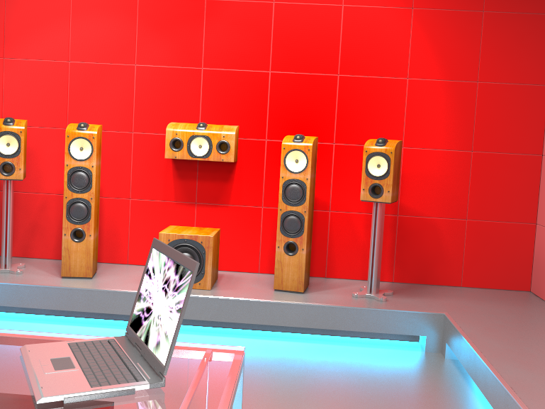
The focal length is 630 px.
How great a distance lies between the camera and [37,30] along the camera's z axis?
15.2ft

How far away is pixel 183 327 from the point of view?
4125 mm

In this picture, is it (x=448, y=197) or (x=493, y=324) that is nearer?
(x=493, y=324)

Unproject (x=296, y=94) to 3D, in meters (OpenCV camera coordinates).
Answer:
(0.18, -0.80, 4.58)

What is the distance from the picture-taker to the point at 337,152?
461 cm

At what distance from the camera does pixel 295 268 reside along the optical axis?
4.17 metres

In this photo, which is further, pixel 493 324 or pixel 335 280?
pixel 335 280

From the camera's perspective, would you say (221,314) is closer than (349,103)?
Yes

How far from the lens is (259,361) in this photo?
3.60m

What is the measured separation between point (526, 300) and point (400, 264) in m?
0.89

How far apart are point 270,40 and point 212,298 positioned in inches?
75.5

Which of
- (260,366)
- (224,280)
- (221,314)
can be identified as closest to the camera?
(260,366)

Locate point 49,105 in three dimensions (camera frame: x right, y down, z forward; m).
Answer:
(-1.67, -0.74, 4.68)

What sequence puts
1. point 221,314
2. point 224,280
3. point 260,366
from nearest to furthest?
point 260,366, point 221,314, point 224,280

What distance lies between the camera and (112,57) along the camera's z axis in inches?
182

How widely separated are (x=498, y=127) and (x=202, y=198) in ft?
7.28

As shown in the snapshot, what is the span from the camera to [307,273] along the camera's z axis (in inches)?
168

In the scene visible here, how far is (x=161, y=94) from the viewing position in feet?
15.2

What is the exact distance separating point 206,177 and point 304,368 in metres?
1.73

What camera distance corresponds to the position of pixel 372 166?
4089 millimetres

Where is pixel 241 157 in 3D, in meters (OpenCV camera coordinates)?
(-0.23, -0.35, 4.65)

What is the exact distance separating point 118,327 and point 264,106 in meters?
1.86

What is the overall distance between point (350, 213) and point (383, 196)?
617 millimetres
